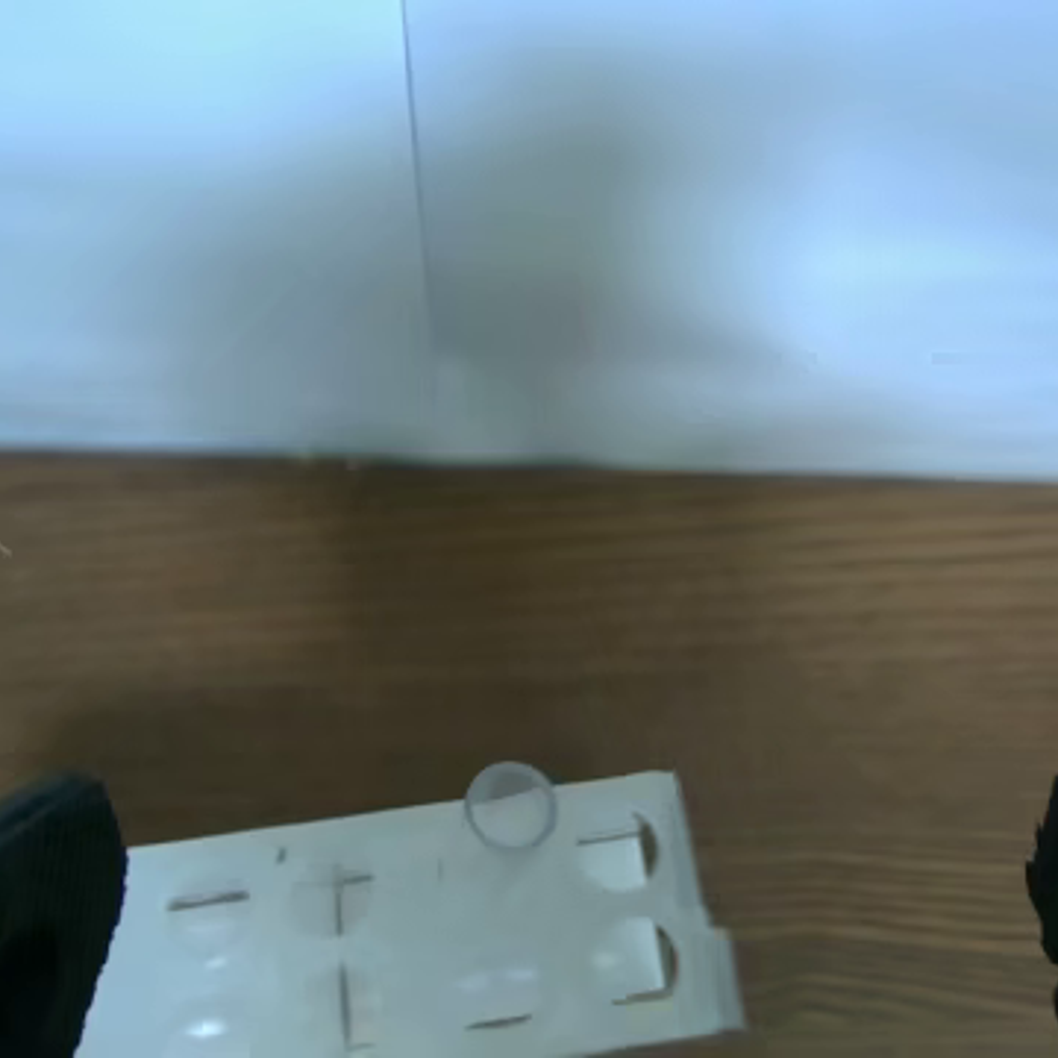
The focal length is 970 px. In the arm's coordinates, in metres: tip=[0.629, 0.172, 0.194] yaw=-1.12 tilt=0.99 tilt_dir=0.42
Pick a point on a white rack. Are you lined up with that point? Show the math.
White rack: at (401, 941)
Going straight down, the gripper lands at: (543, 945)
Offset right in the image ≈ -0.028 m
Offset up in the image ≈ -0.001 m
Image right, in the arm's axes = (cos(yaw), sin(yaw)) = (cos(-1.12), sin(-1.12)) = (0.436, -0.900)
Image up, in the arm's axes = (-sin(yaw), cos(yaw)) = (0.900, 0.436)
Move = offset right × image right + offset up × image up = -0.028 × (0.436, -0.900) + (-0.001) × (0.900, 0.436) = (-0.013, 0.025) m
New position = tip + move = (0.629, 0.172) + (-0.013, 0.025) = (0.616, 0.197) m
Distance to move = √((-0.013)² + 0.025²) = 0.028 m
Lined up (within 0.02 m)? 0.028 ≥ 0.02, so no
